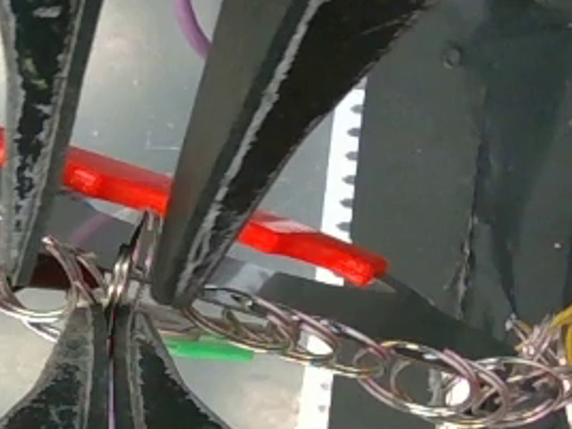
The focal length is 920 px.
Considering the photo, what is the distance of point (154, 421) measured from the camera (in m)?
0.10

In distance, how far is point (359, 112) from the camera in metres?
0.44

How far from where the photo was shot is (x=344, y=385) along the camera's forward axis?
0.44 meters

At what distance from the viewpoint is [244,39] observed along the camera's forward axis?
11.9 centimetres

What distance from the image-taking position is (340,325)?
0.572 feet

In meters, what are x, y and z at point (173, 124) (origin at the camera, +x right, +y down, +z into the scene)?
(-0.060, -0.047, 0.479)

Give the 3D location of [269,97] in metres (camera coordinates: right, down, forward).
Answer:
(-0.002, -0.014, 0.108)

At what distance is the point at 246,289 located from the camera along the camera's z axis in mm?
169

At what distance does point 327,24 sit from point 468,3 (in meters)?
0.34

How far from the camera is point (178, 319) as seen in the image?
163 millimetres

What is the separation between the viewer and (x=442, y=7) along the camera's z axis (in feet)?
1.40

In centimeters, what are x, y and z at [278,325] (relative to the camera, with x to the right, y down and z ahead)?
(-0.2, 2.1, 17.3)

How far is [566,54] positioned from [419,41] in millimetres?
61

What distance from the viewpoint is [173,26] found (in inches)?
18.99

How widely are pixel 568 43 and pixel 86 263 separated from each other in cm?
31.0
